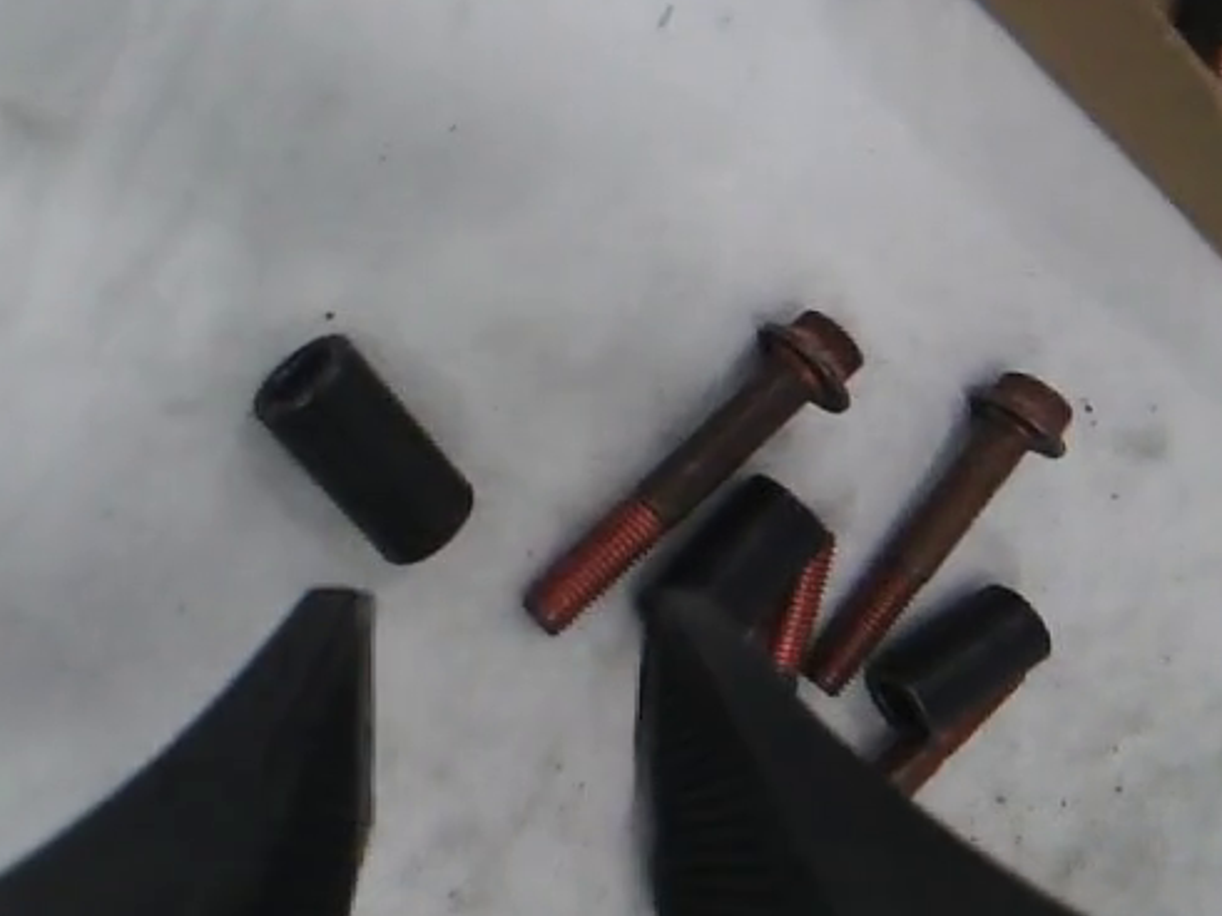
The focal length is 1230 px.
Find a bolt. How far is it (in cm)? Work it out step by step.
Location: (1021, 416)
Opposite edges: (824, 632), (1052, 388)
Apparent size = sqrt((1052 - 824)^2 + (632 - 388)^2) = 334 px
True size ≈ 6.4 cm
Depth = focal length * true size / apparent size = 1230 * 6.4 / 334 = 23.6 cm
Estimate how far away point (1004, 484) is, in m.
0.257
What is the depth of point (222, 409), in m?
0.183
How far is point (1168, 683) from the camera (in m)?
0.294
